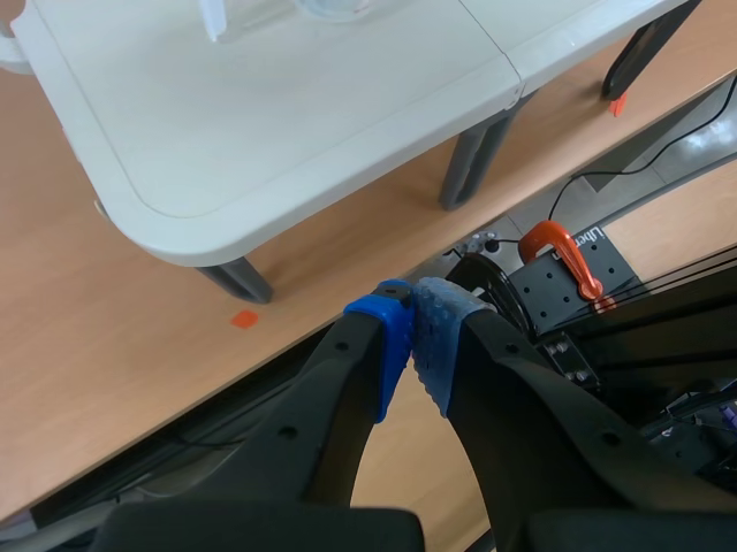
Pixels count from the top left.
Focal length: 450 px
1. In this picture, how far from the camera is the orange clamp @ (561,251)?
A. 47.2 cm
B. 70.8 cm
A
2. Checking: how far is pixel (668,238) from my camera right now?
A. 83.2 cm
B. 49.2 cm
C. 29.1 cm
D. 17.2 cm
B
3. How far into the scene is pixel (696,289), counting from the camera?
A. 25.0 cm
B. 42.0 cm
A
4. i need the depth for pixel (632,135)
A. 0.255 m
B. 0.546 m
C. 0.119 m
B
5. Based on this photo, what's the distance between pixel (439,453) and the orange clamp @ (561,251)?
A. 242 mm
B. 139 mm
A
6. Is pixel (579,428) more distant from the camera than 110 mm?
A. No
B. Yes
A
